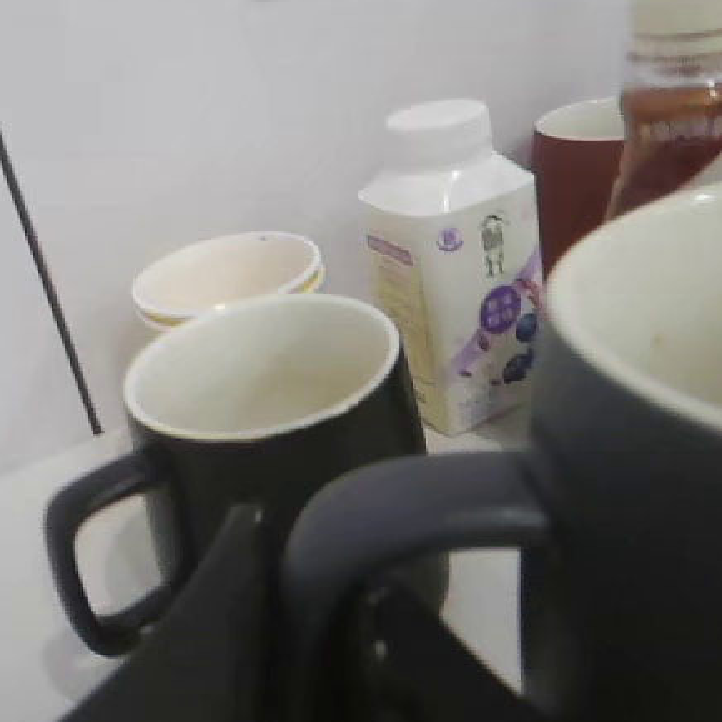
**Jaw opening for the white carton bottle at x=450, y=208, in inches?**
2.5 in.

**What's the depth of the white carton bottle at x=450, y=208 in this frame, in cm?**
29.8 cm.

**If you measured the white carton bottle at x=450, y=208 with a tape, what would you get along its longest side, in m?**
0.127 m.

